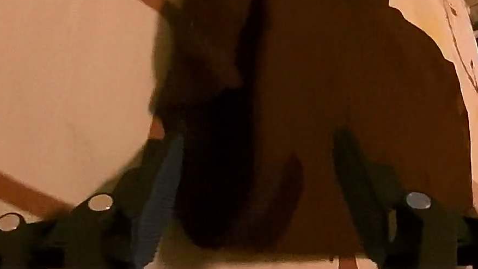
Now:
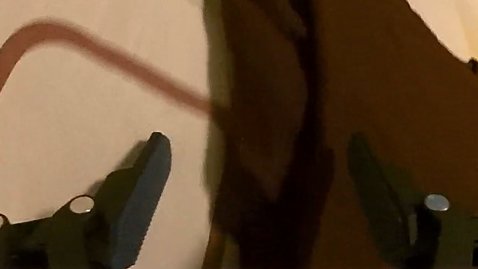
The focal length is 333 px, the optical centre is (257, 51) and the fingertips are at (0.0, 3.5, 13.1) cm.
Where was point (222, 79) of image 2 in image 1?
out of view
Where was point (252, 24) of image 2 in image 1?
out of view
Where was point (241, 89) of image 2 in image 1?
out of view
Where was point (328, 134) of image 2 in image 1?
[271, 32]
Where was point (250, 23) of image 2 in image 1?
out of view
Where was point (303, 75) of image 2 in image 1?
out of view
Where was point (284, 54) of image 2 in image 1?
out of view
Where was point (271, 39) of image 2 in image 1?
out of view
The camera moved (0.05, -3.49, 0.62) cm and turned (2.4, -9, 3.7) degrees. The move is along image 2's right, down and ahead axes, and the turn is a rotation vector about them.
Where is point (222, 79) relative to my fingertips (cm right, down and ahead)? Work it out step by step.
Same point in image 1: out of view, so can't triangulate
Depth by eye ≈ 14.5 cm
Right of the camera = (x - centre x) · depth / focal length = (222 - 257) · 14.5 / 333 = -1.5 cm
Down from the camera = (y - centre y) · depth / focal length = (79 - 51) · 14.5 / 333 = 1.2 cm
Offset = (right, down, depth) - fingertips = (-1.5, 1.2, 14.5) - (0.0, 3.5, 13.1) = (-1.5, -2.3, 1.4) cm
Would the fingertips close on that exact spot? no
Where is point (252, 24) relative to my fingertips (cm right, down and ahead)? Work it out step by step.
Same point in image 1: out of view, so can't triangulate
Depth by eye ≈ 14.6 cm
Right of the camera = (x - centre x) · depth / focal length = (252 - 257) · 14.6 / 333 = -0.2 cm
Down from the camera = (y - centre y) · depth / focal length = (24 - 51) · 14.6 / 333 = -1.2 cm
Offset = (right, down, depth) - fingertips = (-0.2, -1.2, 14.6) - (0.0, 3.5, 13.1) = (-0.2, -4.7, 1.5) cm
Would the fingertips close on that exact spot? no
